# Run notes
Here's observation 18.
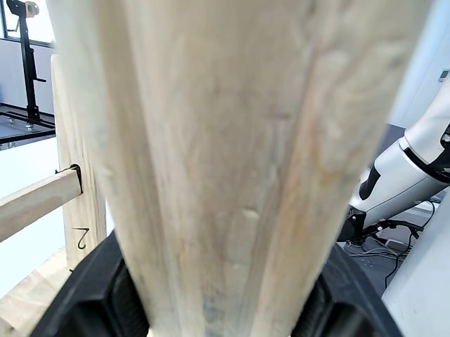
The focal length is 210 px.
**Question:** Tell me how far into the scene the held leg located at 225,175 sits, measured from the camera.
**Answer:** 1.7 inches

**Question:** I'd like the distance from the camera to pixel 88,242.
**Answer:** 8.1 inches

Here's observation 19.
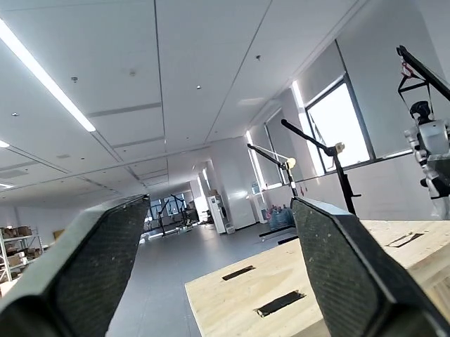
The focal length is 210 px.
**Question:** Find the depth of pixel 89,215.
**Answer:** 2.6 inches

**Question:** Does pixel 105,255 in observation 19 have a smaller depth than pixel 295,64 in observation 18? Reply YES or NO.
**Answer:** NO

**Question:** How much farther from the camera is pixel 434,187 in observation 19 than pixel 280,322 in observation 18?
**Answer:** 56.6 inches

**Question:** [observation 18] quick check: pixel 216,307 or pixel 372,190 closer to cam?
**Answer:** Pixel 216,307

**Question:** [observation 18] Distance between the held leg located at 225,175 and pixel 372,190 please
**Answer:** 12.3 inches

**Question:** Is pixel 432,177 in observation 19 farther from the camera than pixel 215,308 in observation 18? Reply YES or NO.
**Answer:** YES

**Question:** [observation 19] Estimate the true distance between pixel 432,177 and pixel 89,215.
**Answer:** 81.5 inches

